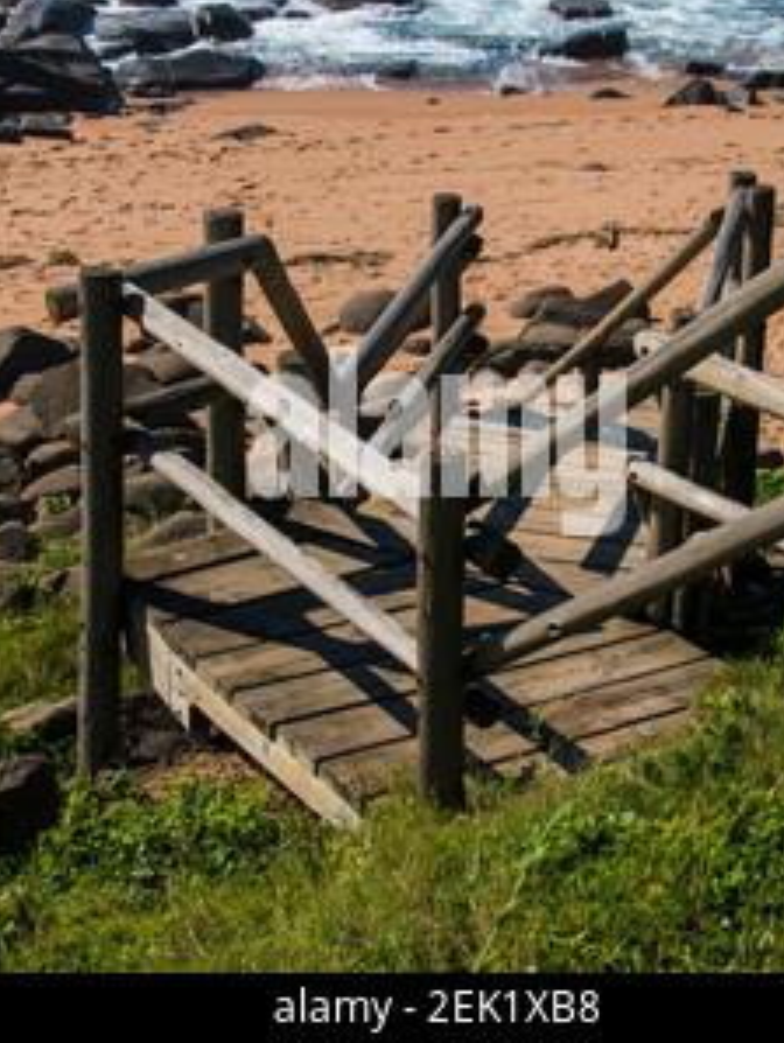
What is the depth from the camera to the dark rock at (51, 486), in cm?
1275.0
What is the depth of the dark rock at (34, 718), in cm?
870.3
